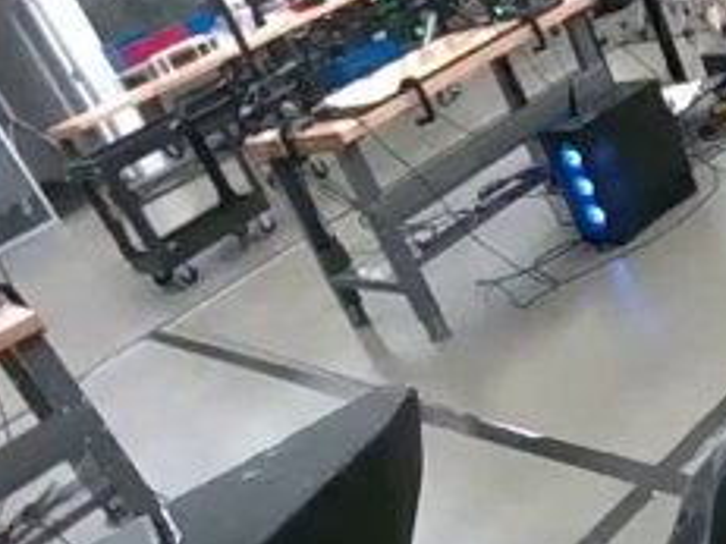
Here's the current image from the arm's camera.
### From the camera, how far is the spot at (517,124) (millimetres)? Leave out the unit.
3859

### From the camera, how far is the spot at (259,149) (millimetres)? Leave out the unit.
3867

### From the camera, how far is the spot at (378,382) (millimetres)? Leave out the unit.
3699

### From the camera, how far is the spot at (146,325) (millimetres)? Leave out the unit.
5502

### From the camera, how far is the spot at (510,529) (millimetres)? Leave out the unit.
2522

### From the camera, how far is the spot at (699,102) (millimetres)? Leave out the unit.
4265

